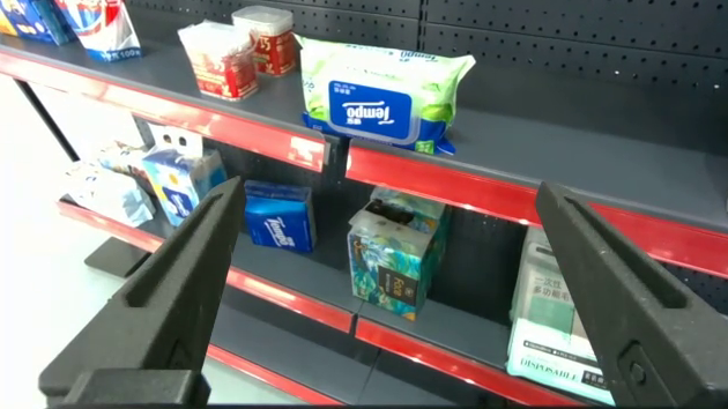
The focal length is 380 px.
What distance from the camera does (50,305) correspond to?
116.0cm

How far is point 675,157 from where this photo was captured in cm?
42.9

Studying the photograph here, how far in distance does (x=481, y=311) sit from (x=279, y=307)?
559 millimetres

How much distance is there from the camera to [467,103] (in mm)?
524

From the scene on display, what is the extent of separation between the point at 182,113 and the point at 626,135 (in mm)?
575

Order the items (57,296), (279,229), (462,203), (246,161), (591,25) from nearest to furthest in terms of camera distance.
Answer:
(462,203), (591,25), (279,229), (246,161), (57,296)

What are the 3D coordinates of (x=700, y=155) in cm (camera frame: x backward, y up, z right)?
(-43.0, 5.6, 38.3)

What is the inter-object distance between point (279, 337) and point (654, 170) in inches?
34.00

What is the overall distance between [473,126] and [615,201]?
7.11 inches

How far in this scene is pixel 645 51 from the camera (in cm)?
51.9

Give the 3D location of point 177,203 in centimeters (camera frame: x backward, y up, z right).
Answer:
(-76.7, 0.1, -37.6)

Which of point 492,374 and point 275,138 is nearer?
point 275,138

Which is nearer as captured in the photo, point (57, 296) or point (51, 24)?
point (51, 24)

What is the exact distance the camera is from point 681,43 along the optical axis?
1.635ft

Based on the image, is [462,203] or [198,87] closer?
[462,203]

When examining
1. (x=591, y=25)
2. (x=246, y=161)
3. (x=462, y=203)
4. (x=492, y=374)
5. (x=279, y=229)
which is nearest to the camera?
(x=462, y=203)

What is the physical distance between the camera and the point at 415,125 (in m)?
0.408

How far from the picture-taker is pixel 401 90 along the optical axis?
387 millimetres

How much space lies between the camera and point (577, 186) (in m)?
0.389

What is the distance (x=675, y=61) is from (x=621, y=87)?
0.211 ft

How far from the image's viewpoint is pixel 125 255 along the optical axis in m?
1.292

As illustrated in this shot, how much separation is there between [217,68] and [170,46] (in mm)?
247

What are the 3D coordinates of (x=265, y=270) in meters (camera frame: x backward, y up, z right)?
(-0.758, -0.133, -0.197)
